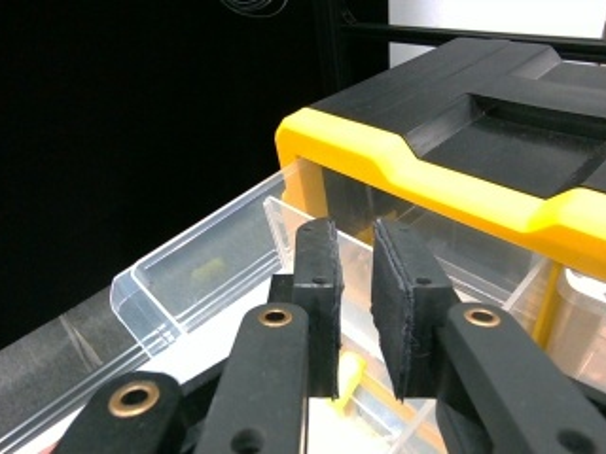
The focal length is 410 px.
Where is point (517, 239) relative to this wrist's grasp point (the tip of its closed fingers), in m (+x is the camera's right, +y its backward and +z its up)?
(0.053, -0.012, 0.003)

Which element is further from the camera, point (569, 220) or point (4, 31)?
point (4, 31)

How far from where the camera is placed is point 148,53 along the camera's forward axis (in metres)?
1.169

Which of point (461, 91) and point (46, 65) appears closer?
point (461, 91)

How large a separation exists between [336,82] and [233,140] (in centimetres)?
41.4

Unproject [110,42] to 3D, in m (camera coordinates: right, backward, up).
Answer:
(-0.506, -1.097, 0.487)

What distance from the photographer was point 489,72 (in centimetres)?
20.5

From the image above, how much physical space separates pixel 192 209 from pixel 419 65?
1388mm

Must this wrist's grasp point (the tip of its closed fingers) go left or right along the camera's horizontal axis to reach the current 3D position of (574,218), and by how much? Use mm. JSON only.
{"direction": "right", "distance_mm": 62}

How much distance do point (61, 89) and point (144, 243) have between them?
0.582m

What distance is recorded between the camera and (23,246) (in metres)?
1.237

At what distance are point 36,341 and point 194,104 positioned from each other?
97.0cm

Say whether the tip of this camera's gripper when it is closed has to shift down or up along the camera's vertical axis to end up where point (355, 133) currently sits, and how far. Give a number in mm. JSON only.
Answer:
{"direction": "up", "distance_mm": 46}

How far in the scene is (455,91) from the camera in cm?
19.1

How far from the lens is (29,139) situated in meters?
1.100

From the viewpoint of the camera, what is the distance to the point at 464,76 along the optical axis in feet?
0.674

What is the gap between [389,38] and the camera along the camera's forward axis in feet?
3.909

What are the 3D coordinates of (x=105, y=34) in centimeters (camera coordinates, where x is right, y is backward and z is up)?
(-51.2, -107.9, 49.9)

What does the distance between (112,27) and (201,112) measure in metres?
0.352

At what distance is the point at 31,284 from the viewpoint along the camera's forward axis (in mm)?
1307

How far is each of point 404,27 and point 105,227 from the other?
1115 millimetres

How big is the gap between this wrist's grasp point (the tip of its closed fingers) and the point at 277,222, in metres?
0.087

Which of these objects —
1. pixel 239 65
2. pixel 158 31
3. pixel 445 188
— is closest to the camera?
pixel 445 188

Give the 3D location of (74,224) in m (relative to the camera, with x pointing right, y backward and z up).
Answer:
(-0.705, -1.295, 0.009)

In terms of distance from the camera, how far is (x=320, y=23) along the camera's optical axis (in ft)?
4.252

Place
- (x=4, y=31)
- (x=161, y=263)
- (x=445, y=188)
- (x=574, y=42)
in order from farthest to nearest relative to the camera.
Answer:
(x=4, y=31) → (x=574, y=42) → (x=161, y=263) → (x=445, y=188)

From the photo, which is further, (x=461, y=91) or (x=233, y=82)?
(x=233, y=82)
